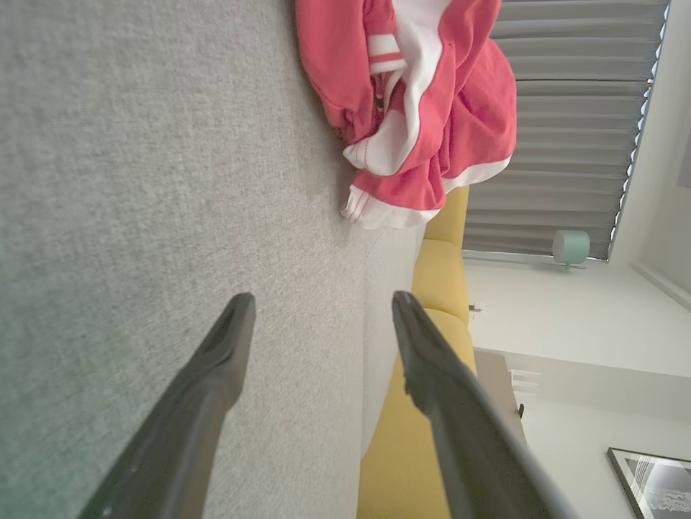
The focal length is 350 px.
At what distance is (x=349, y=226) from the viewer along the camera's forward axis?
0.29 meters

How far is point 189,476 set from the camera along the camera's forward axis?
5.8cm

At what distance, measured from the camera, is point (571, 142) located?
3237mm

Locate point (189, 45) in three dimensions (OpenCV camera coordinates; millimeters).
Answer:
(-48, -66, 107)

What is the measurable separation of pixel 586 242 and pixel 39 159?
3.54 m

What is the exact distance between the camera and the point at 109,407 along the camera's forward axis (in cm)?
9.0

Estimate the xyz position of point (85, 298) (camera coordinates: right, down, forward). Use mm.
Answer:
(-65, 10, 82)

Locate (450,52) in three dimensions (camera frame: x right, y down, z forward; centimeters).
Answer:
(5.5, -10.9, 19.1)

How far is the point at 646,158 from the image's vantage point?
3.10 m

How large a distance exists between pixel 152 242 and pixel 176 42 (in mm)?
60

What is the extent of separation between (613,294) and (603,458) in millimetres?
1536

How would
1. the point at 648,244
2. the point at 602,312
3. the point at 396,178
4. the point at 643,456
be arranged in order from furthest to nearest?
1. the point at 648,244
2. the point at 602,312
3. the point at 643,456
4. the point at 396,178

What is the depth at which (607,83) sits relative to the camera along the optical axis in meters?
3.04

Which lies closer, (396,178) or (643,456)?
(396,178)

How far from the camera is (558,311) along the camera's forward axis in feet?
8.02

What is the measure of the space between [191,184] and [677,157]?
13.638 feet

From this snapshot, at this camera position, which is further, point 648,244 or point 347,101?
point 648,244

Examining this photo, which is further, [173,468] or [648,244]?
[648,244]

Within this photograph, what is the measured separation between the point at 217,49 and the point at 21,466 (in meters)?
0.13

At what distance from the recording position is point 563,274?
10.250 ft

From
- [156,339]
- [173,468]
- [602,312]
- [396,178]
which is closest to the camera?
[173,468]

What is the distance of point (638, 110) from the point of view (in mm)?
3049
